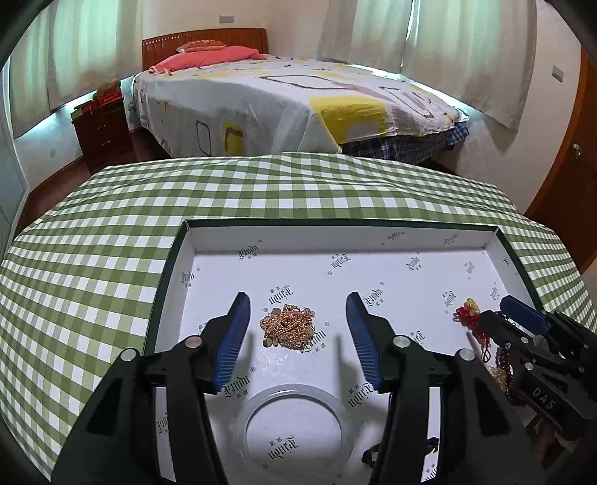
The distance between the camera and the spot at pixel x=272, y=309 comes out to 15.7 centimetres.
In this image, the depth of the red tassel charm at x=466, y=317 is roughly 15.2 centimetres.
From the look of it, the spot at pixel x=366, y=193 is 25.0 centimetres from the camera.
